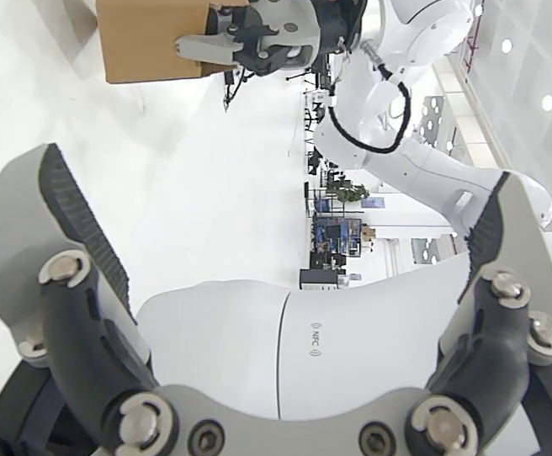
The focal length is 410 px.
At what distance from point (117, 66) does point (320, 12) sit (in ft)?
0.575

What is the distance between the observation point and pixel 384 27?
0.335 m

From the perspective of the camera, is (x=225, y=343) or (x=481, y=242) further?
(x=225, y=343)

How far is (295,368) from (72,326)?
41.1 centimetres

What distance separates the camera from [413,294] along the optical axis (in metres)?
0.485

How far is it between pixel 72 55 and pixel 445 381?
36.0 cm

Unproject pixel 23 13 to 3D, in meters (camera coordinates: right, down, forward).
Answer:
(-0.180, -0.150, 0.263)

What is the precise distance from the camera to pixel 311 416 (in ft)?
1.442

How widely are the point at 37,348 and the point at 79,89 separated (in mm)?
315

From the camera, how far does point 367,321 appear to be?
1.562 ft

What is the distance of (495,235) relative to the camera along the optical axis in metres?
0.102

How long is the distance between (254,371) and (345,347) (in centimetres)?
10.1

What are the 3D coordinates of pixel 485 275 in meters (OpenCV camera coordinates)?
(0.044, 0.010, 0.085)

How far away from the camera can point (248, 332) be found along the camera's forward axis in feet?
1.587

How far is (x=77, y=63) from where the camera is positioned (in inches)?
12.92

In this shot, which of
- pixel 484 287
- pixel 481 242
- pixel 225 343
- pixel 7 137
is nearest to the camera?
pixel 484 287

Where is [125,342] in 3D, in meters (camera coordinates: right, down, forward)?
(-0.028, 0.021, 0.080)

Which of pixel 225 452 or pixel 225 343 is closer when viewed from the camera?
pixel 225 452

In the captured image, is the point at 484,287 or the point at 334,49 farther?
the point at 334,49

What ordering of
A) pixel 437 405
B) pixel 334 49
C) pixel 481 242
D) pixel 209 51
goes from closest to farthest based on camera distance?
pixel 437 405
pixel 481 242
pixel 209 51
pixel 334 49

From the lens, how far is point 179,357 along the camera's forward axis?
1.593ft

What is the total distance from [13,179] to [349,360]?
0.416 meters

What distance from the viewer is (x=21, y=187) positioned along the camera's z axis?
0.086 metres
